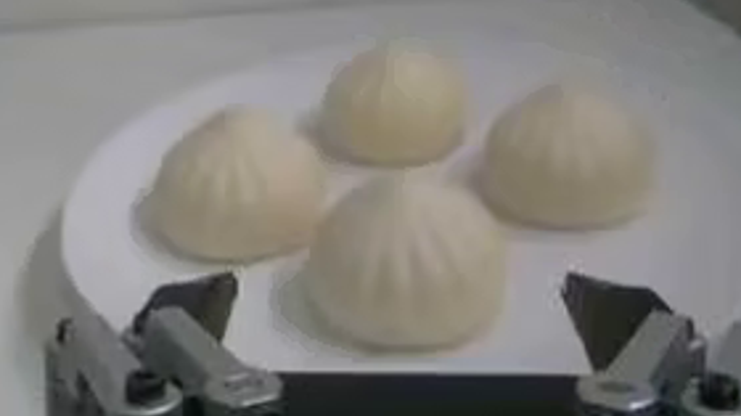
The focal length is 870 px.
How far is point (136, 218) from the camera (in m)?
0.42
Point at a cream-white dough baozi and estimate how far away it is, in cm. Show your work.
Pixel: (567, 155)
Edges: (482, 156), (652, 156)
Apparent size = 652 - 482 = 170 px
Physical size ≈ 7.8 cm
Distance = focal length · physical size / apparent size = 870 · 7.8 / 170 = 39.9 cm
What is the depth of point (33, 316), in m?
0.37
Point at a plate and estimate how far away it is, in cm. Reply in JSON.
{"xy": [702, 250], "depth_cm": 39.0}
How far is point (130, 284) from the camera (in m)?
0.37
